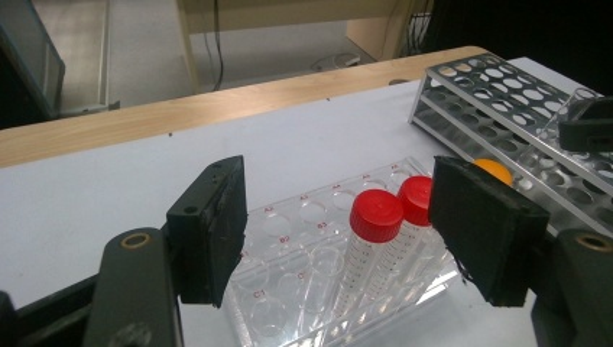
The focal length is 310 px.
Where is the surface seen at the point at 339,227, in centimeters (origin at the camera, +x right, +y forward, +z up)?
(1.9, 18.8, -3.2)

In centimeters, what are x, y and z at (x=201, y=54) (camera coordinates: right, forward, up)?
(-65.8, 196.4, 75.1)

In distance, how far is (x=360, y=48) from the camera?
2.155 meters

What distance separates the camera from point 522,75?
336 mm

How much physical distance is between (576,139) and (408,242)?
0.540 feet

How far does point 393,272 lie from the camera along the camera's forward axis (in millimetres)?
168

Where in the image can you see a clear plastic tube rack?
(304, 289)

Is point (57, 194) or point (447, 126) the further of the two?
point (447, 126)

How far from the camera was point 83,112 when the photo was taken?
1479 mm

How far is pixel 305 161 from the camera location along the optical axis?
1.082ft

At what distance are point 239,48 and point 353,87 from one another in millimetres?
1836

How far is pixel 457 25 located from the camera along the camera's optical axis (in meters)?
1.305

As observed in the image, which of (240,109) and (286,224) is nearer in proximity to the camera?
(286,224)

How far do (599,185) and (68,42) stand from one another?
2658 millimetres

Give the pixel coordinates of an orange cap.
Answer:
[496,172]

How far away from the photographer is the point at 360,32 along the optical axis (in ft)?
6.881

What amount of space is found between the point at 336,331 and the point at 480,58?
33.8cm

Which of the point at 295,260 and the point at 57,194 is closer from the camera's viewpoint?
the point at 295,260

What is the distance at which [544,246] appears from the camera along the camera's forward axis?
6.8 cm
